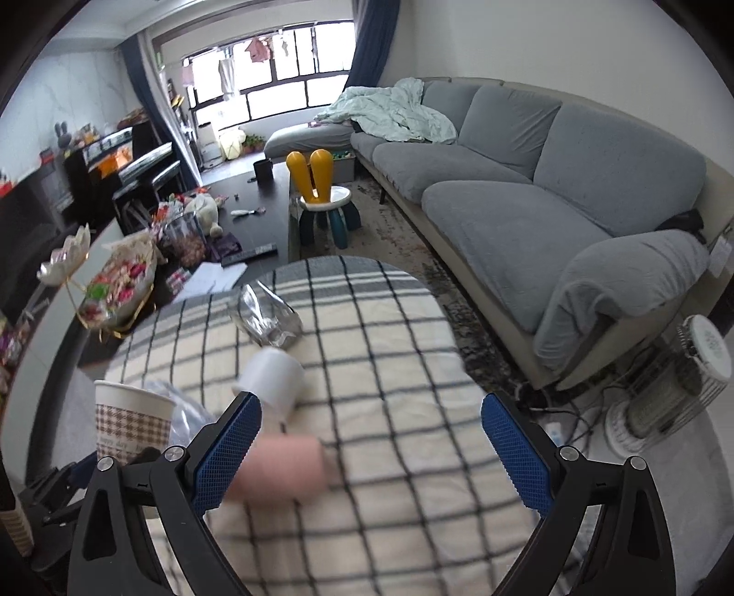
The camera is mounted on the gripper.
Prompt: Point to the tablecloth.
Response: 413,390

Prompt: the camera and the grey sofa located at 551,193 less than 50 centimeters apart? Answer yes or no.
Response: No.

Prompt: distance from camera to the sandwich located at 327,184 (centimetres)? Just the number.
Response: Sandwich not found.

